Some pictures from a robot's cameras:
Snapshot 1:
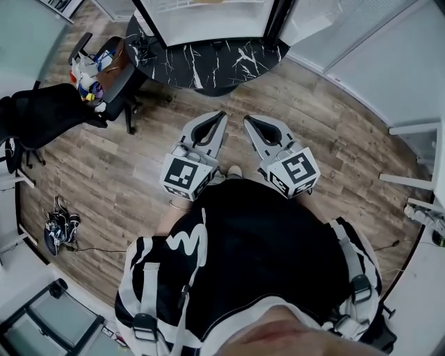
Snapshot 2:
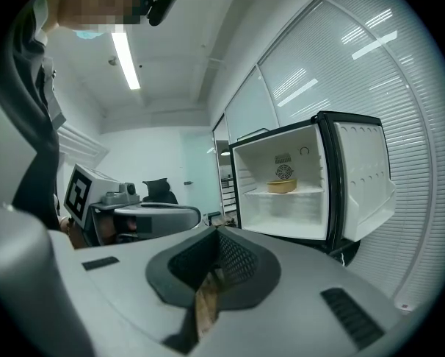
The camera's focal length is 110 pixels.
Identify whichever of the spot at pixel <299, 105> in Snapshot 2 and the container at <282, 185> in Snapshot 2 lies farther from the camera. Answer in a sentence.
The spot at pixel <299, 105> in Snapshot 2 is deeper.
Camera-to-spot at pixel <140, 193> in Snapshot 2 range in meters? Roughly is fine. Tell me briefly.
Roughly 2.1 metres from the viewpoint.
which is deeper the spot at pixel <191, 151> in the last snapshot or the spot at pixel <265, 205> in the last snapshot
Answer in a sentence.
The spot at pixel <191, 151> in the last snapshot lies farther out.
